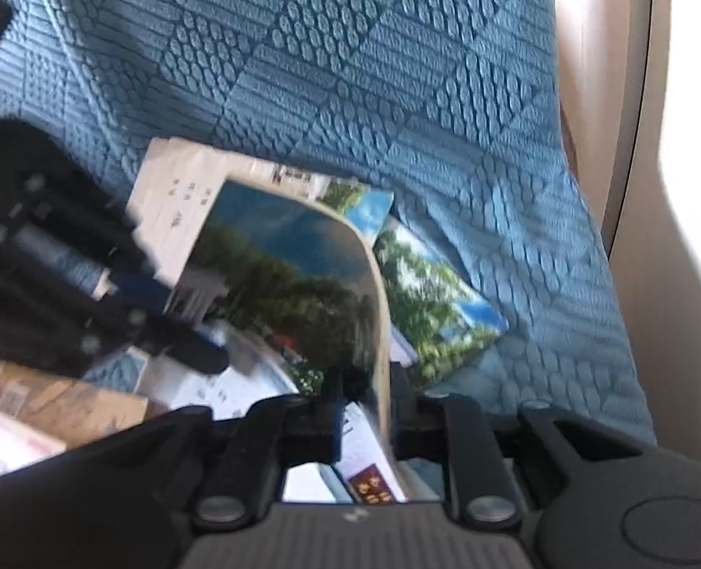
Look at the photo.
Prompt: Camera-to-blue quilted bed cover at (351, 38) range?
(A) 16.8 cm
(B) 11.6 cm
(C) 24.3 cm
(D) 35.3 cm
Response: C

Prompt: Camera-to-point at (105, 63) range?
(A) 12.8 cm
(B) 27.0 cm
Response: B

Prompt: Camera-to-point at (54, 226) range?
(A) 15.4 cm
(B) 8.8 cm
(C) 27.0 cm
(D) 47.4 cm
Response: A

